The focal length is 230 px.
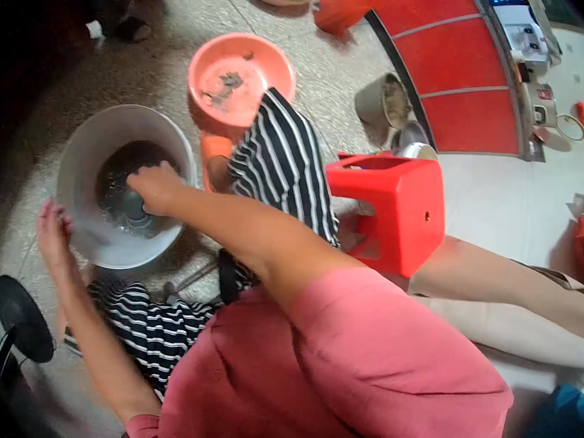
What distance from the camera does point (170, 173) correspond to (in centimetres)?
34.6

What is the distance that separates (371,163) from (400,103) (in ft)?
1.740

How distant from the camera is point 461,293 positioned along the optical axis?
44.9 cm

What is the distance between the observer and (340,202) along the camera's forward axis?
1023mm

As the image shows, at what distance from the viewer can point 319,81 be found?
86.1 cm

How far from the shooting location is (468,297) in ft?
1.389

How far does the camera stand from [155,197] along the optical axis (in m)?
0.319

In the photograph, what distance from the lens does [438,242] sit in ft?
1.992

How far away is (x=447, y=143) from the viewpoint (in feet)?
4.025

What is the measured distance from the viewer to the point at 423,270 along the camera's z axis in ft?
1.972

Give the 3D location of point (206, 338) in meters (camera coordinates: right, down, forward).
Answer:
(-0.098, 0.132, 0.213)

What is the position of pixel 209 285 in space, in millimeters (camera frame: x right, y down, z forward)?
(-296, 231, 736)

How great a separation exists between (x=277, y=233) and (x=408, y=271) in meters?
0.472

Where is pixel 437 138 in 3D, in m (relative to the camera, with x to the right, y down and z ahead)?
(0.994, -0.573, 1.248)

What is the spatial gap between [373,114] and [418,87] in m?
0.496
